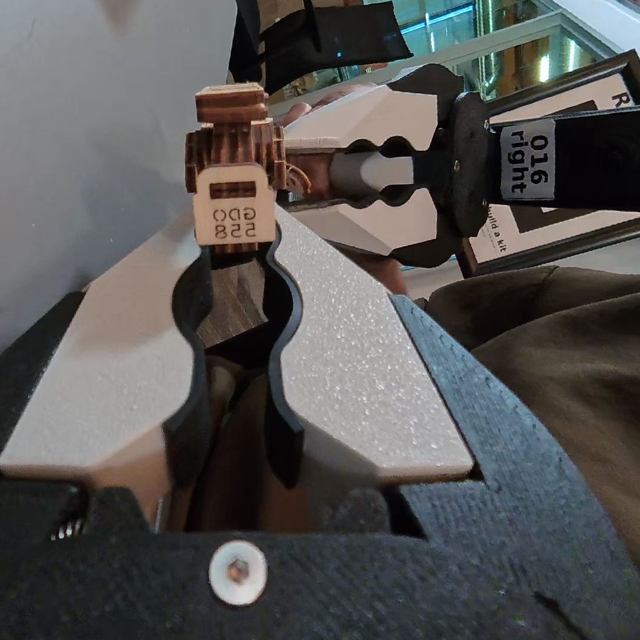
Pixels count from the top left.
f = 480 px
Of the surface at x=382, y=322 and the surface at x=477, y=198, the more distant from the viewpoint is the surface at x=477, y=198.
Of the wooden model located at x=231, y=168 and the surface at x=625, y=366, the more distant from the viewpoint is the surface at x=625, y=366.
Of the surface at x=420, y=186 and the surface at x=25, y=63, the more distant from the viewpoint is the surface at x=420, y=186.
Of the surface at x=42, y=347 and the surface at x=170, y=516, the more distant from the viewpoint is the surface at x=170, y=516.
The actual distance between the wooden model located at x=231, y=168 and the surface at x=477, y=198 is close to 0.192 m.
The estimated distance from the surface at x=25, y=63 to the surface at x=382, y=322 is 0.130 m.
